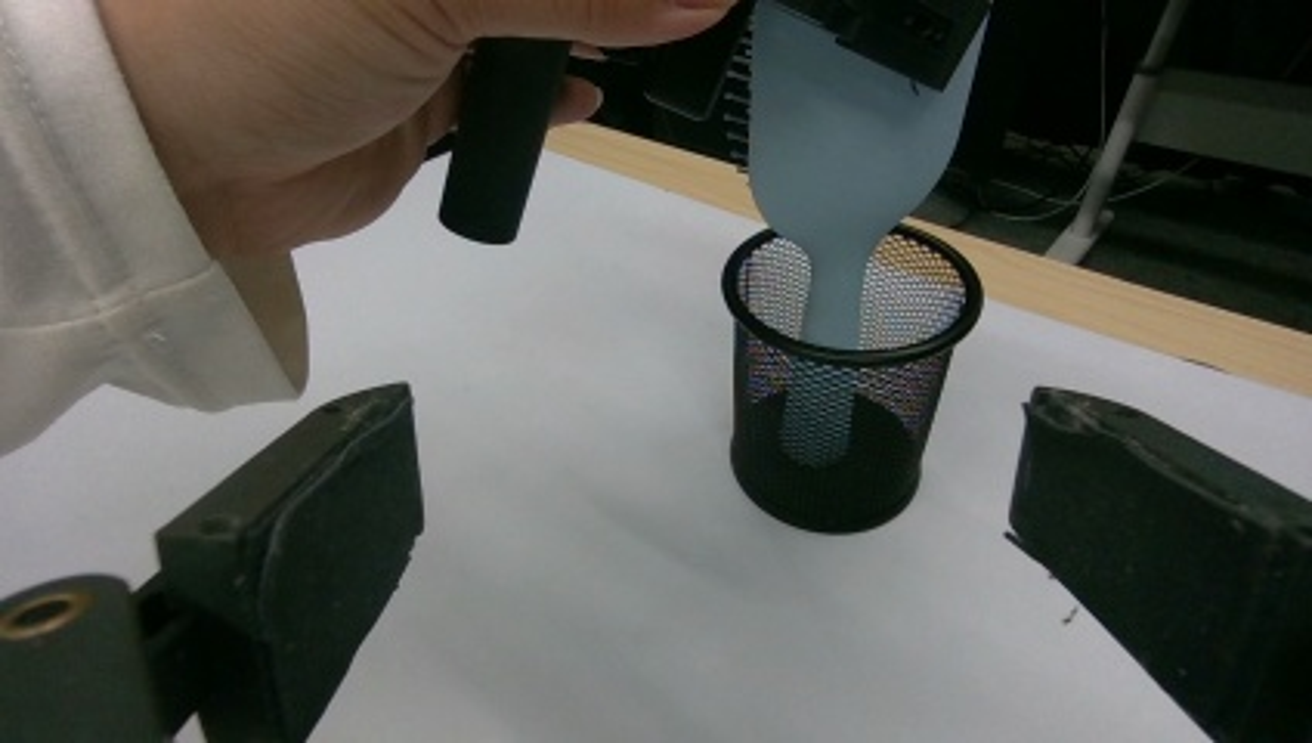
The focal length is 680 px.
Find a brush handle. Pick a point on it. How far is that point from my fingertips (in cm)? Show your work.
Where the fingertips would meet: at (707, 409), depth ≈ 11.2 cm
Brush handle: at (518, 72), depth ≈ 17.5 cm
Forward = object depth − fingertip depth = 17.5 − 11.2 = 6.3 cm
Right of the fingertips ≈ -4.4 cm
Down from the fingertips ≈ -8.4 cm
Distance = √(forward² + right² + down²) = √(6.3² + (-4.4)² + (-8.4)²) = 11.4 cm
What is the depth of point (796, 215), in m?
0.219
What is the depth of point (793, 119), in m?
0.196
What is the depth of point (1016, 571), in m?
0.258
